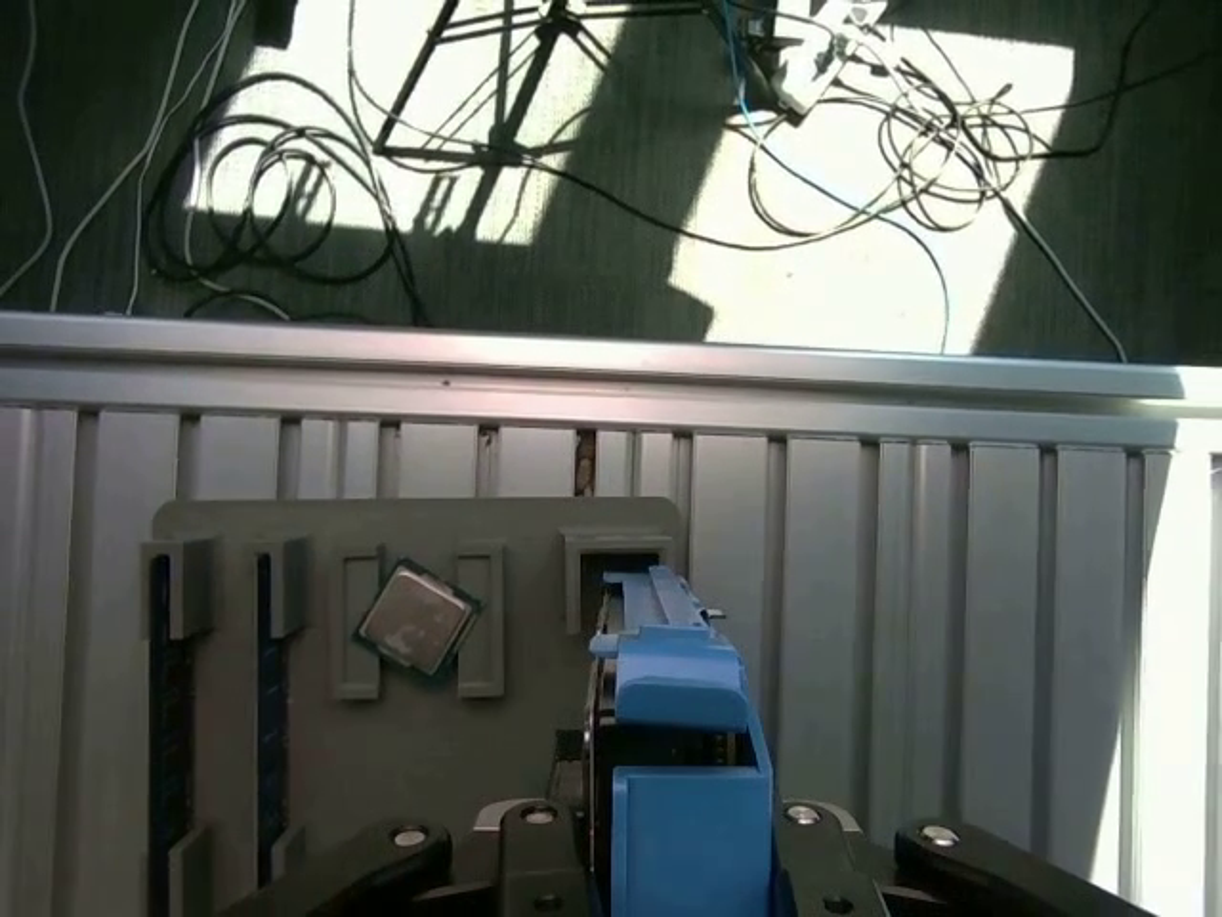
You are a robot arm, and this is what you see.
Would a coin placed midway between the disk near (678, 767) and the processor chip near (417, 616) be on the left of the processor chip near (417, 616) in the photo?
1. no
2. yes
1
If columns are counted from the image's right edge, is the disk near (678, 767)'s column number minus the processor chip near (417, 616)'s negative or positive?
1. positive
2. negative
2
